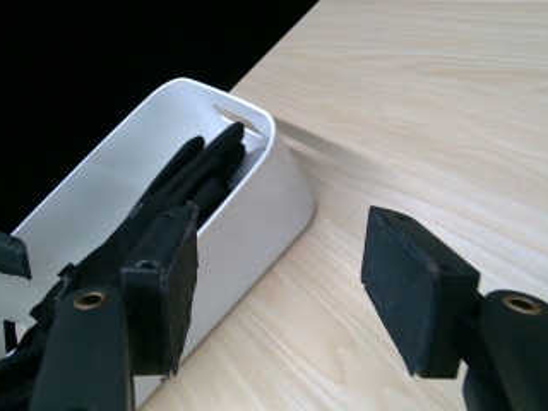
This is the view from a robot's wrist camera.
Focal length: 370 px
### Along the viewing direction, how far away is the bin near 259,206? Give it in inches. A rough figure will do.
10 inches

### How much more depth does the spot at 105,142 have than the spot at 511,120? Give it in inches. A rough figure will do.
3 inches

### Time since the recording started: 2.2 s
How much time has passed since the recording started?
2.2 seconds have passed since the recording started.

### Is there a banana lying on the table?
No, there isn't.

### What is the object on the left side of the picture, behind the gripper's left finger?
It is a white open-topped bin with a slot handle in its end.

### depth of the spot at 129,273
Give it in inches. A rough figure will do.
3 inches

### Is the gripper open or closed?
It is open.

